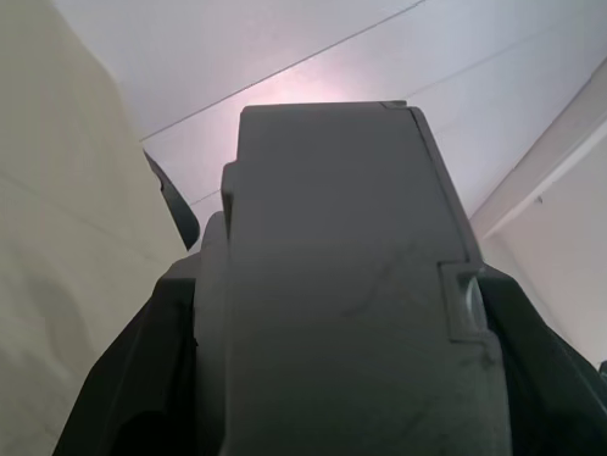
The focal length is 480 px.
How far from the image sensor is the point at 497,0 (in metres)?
0.930

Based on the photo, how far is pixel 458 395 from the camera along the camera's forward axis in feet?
0.201

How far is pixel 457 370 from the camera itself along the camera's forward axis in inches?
2.45

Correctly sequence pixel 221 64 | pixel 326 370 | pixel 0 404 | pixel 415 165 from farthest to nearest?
1. pixel 221 64
2. pixel 0 404
3. pixel 415 165
4. pixel 326 370

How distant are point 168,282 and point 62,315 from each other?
0.225 m

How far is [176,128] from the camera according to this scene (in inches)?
36.61

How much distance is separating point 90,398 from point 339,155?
5.3 cm

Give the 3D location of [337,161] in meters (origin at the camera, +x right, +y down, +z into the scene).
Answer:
(0.006, -0.011, 0.081)

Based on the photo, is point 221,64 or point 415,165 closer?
point 415,165

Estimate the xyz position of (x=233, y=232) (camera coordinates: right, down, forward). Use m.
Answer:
(-0.010, 0.001, 0.069)

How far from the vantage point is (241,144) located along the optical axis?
0.270 feet

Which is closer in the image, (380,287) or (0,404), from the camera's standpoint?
(380,287)

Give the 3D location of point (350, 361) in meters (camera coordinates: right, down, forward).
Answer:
(0.006, 0.017, 0.062)

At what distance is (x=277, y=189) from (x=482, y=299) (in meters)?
0.035

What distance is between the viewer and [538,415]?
0.205 feet

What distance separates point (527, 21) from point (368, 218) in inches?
43.63

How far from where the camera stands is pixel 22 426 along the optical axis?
7.48 inches

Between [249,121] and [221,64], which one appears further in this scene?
[221,64]

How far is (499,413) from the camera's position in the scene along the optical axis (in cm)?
6.2

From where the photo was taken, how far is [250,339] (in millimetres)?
62

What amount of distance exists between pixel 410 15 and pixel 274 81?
27.8cm

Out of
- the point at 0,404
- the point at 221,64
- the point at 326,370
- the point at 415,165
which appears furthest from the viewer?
the point at 221,64
